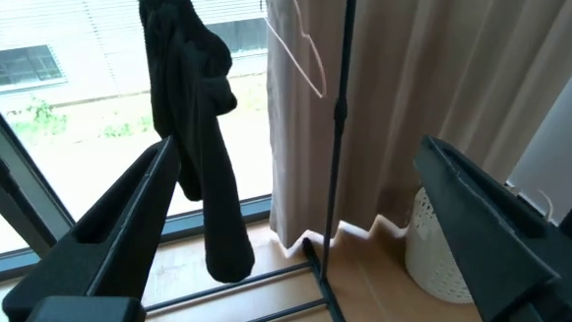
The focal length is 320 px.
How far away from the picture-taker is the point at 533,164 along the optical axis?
4.705 feet

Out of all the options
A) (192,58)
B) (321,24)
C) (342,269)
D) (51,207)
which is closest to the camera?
(192,58)

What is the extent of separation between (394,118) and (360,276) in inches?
26.40

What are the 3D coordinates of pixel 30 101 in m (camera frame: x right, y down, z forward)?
(-0.784, -0.181, 0.953)

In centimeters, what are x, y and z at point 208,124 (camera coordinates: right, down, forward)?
(-11.9, -5.6, 48.7)

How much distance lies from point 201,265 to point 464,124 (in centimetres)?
116.8

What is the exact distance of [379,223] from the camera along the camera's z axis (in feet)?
5.075

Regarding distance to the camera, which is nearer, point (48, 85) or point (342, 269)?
point (48, 85)

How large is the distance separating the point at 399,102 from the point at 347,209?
541mm

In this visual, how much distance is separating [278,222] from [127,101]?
2.347 ft

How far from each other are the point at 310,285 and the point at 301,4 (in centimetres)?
102.0

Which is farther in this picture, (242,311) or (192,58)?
(242,311)

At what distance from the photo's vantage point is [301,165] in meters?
1.114

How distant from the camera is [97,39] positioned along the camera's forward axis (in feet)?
2.973

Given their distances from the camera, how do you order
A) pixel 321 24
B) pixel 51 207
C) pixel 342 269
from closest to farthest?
pixel 321 24, pixel 51 207, pixel 342 269

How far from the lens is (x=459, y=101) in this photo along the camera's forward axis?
106.5cm

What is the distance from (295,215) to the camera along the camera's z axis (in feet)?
4.113

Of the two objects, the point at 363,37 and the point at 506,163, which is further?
the point at 506,163

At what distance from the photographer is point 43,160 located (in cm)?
107.5

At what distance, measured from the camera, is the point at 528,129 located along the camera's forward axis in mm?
1342

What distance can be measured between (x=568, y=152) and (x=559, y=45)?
1.411 feet

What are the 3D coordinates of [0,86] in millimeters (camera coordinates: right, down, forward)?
(-832, -218, 905)

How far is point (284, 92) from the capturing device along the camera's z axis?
906mm
